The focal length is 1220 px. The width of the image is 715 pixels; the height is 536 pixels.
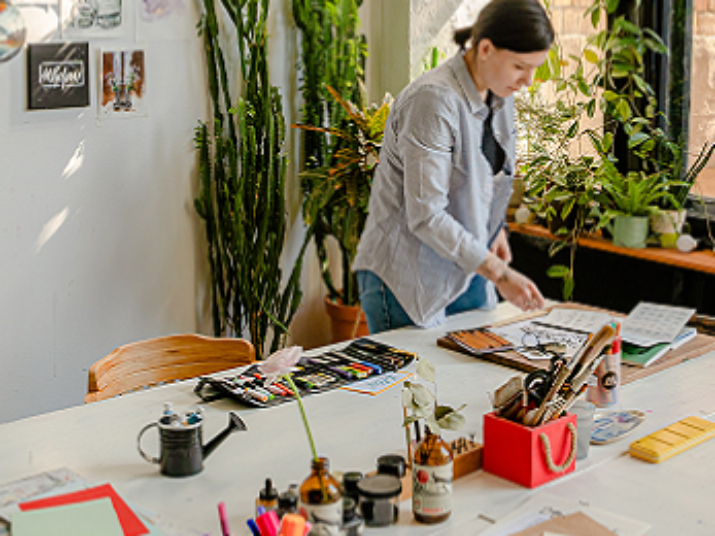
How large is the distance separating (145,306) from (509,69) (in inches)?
69.1

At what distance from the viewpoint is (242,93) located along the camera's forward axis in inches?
176

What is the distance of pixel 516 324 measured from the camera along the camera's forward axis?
320 centimetres

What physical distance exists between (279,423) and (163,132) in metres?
1.98

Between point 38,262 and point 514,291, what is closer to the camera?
point 514,291

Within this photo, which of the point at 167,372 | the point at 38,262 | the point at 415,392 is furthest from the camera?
the point at 38,262

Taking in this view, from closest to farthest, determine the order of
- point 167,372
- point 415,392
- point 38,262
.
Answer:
point 415,392
point 167,372
point 38,262

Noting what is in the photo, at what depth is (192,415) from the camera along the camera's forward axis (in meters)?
2.32

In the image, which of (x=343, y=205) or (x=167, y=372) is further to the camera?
(x=343, y=205)

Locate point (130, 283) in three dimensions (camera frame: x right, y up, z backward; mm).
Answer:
(-774, -53, -4326)

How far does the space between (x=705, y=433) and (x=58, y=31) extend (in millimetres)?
2501

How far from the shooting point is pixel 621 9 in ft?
14.5

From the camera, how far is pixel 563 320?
3.22 metres

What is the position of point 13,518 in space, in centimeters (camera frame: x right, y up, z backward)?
(-56, -41, -207)

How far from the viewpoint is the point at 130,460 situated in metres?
2.37

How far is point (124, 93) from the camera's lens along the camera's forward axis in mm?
4167

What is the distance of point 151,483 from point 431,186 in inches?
47.6

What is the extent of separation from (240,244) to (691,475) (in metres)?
2.41

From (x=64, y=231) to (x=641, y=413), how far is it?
2.25 m

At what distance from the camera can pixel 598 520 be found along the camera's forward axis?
6.74 feet

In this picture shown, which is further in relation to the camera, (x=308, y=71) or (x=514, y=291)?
(x=308, y=71)

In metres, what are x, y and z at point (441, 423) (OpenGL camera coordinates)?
(0.14, -0.26, -2.06)

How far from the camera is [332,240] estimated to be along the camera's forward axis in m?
4.86
